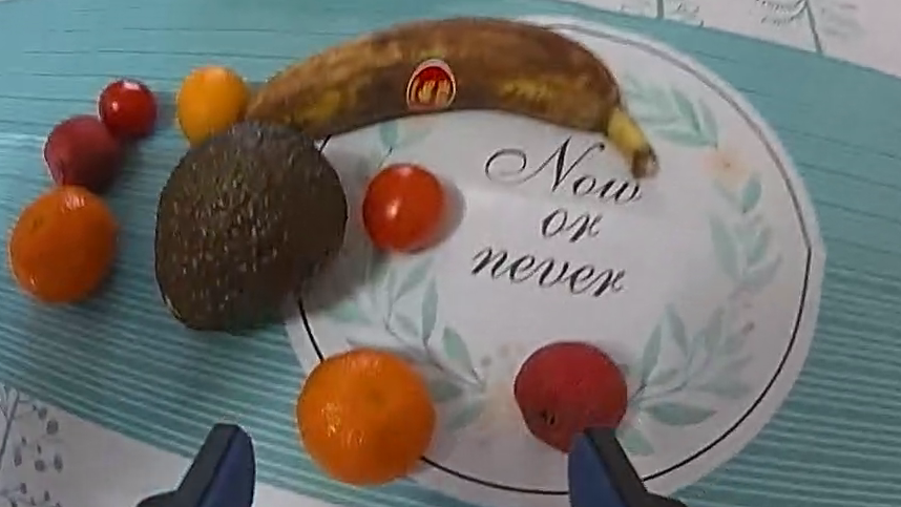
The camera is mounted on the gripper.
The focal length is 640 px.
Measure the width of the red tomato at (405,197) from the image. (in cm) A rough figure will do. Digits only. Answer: 3
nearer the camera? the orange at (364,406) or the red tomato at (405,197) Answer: orange
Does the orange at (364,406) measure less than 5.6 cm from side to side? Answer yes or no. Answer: Yes.
